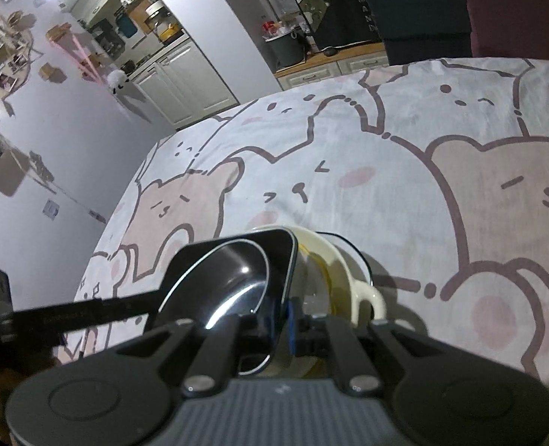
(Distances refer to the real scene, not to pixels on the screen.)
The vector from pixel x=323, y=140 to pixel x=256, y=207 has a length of 0.149m.
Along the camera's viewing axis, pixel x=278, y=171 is 0.426m out.
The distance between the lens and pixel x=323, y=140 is 0.417m.
